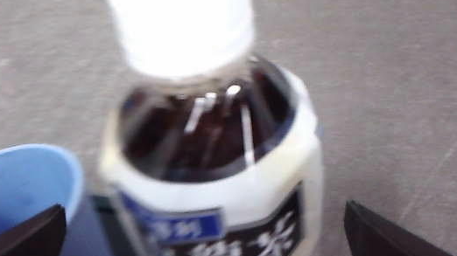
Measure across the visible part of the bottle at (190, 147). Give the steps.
Physical size ≈ 5.9 cm
Endpoints: (103, 144), (320, 153)
Apparent size = √((320 - 103)² + (153 - 144)²) = 217 px
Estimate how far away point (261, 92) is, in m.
0.09
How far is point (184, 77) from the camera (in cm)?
9.1
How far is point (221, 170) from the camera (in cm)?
9.1
